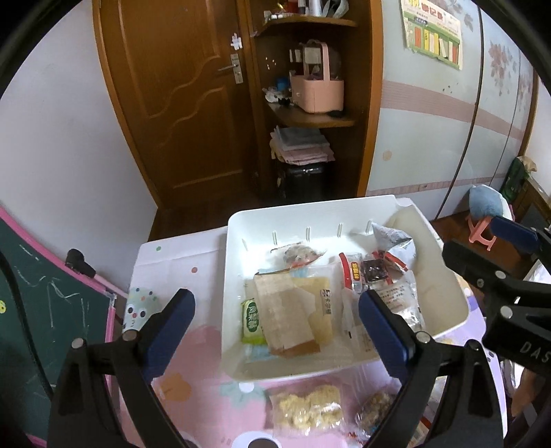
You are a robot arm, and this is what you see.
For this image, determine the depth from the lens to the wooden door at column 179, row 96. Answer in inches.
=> 38.2 in
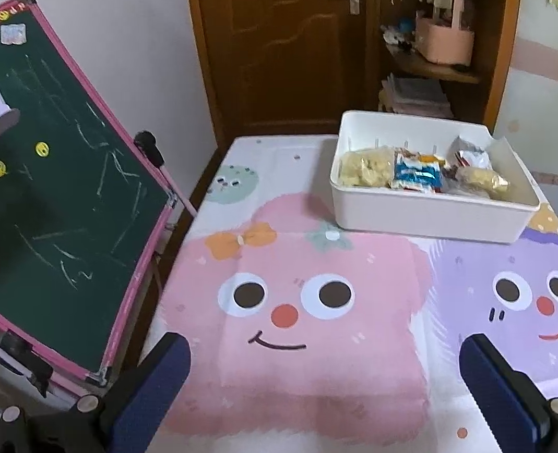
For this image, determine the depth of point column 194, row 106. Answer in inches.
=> 60.7 in
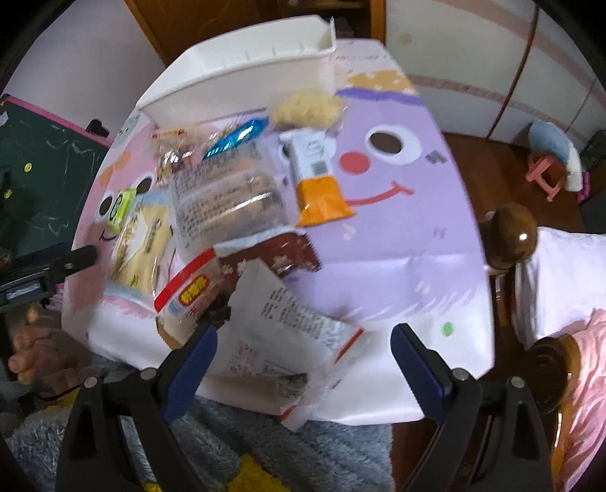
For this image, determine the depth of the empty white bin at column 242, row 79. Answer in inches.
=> 8.6 in
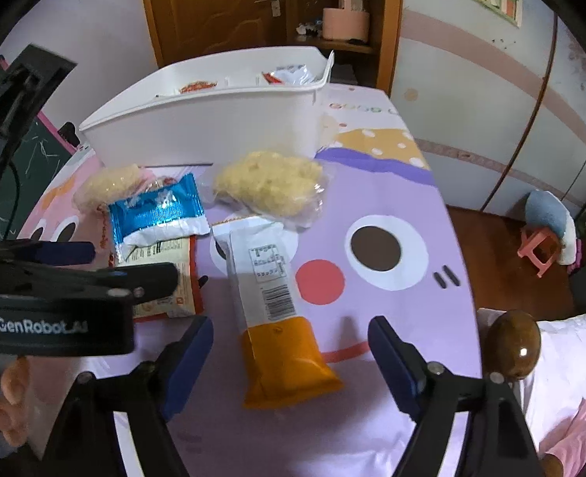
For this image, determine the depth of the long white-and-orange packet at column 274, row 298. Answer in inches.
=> 5.0 in
